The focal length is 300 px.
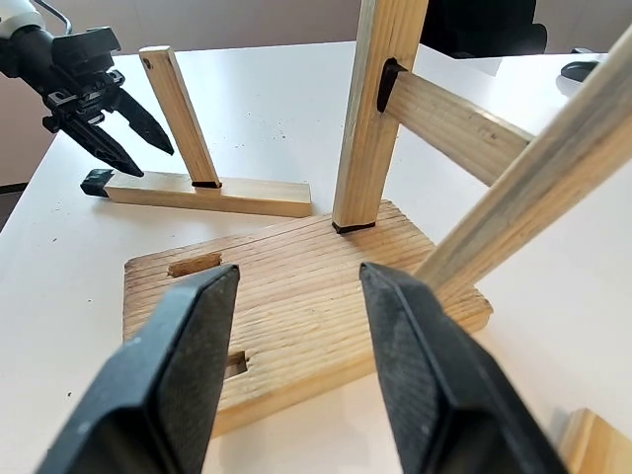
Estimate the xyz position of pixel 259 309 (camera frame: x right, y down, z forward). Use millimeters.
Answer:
(-34, 36, 195)

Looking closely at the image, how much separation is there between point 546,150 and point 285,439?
0.585 ft

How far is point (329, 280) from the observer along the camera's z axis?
211 millimetres

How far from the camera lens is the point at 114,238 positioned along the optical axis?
27.5cm

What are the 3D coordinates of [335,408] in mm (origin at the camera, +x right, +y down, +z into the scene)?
(14, 90, 175)

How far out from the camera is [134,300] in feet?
0.656

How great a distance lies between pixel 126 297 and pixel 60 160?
0.290 m

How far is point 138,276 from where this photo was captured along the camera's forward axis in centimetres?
21.4

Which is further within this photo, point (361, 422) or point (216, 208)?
point (216, 208)

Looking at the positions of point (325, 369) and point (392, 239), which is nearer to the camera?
point (325, 369)

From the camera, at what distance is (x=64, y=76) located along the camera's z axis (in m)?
0.244

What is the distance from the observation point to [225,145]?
39.4cm

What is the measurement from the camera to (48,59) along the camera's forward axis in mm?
241

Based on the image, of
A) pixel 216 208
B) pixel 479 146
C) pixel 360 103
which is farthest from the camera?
pixel 216 208

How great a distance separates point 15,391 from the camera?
0.597 feet

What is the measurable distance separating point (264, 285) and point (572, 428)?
19.0cm

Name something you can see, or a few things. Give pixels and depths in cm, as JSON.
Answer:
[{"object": "board", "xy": [295, 297], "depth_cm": 20.1}, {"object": "upright leg", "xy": [380, 110], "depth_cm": 19.4}]

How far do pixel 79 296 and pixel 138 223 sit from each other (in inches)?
3.40
